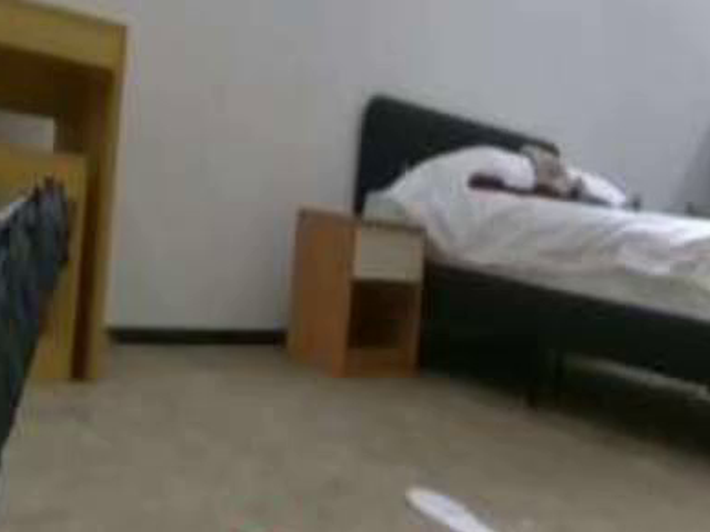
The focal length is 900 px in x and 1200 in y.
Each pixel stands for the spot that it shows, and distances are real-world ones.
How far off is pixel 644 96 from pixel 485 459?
3.206 m

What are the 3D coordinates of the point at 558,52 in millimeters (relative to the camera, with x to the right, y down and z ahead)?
(1027, -814, 4478)

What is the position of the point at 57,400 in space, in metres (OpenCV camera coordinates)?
(-0.745, 0.251, 2.271)

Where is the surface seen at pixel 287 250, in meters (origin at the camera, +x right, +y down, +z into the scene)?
(-0.258, -0.051, 3.457)

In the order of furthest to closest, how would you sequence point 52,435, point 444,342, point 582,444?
point 444,342 > point 582,444 > point 52,435

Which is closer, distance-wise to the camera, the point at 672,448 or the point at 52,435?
the point at 52,435

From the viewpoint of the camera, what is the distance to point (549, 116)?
446.4cm

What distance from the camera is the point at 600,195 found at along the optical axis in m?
3.764

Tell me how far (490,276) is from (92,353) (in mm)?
1399

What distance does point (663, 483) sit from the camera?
231.7 cm

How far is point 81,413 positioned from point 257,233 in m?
1.252

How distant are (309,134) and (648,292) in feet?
4.534

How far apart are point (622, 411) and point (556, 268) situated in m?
0.489

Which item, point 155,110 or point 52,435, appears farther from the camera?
point 155,110

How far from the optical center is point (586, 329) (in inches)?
114.61

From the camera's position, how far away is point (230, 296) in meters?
3.295

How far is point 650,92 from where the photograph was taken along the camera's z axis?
5045mm

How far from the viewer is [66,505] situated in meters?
1.620

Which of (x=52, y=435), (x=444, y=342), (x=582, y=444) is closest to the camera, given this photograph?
(x=52, y=435)

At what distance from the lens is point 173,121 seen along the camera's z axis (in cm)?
310.0

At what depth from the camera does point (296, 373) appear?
3053 mm

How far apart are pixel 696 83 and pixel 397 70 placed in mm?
2489
